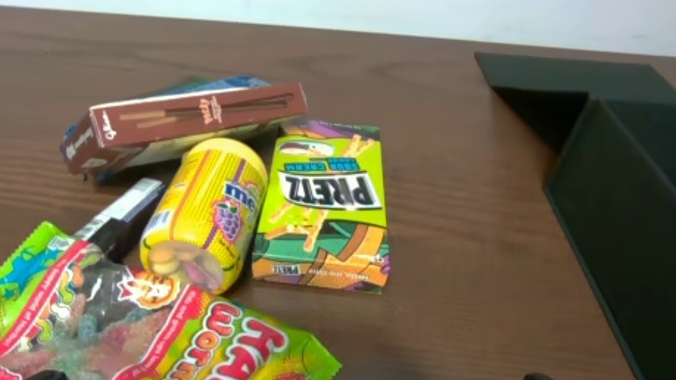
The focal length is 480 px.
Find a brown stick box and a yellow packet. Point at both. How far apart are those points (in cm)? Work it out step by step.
Brown stick box: at (201, 117), depth: about 28.8 cm
Yellow packet: at (205, 209), depth: about 25.2 cm
Gap across the image: about 5.8 cm
Depth gap = 28.8 - 25.2 = 3.6 cm
Distance = sqrt(gap across the image^2 + depth gap^2) = sqrt(5.8^2 + 3.6^2) = 6.8 cm
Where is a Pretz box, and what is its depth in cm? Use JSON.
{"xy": [329, 206], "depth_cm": 30.0}
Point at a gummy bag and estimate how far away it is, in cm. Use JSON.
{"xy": [109, 361], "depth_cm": 22.2}
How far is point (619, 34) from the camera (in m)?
0.560
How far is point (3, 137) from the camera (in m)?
0.384
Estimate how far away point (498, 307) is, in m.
0.285
